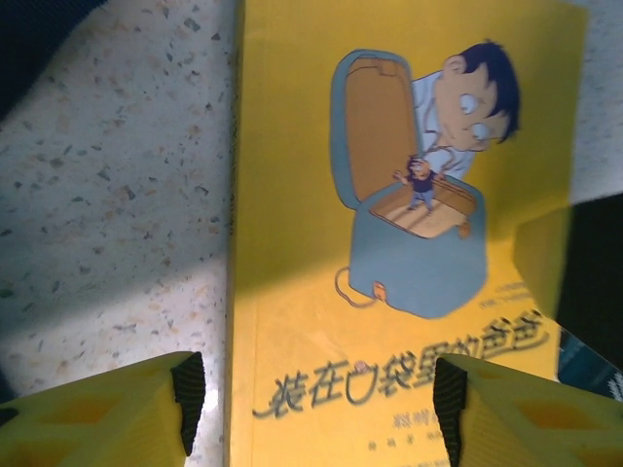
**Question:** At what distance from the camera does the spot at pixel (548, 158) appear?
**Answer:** 162 millimetres.

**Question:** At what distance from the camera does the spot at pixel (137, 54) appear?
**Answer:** 113 millimetres.

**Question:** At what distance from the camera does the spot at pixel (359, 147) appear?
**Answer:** 133 millimetres.

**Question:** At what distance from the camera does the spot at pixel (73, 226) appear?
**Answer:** 113 millimetres.

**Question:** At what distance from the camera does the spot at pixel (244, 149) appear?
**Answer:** 123 millimetres.

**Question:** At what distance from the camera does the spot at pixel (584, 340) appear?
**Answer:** 106 millimetres.

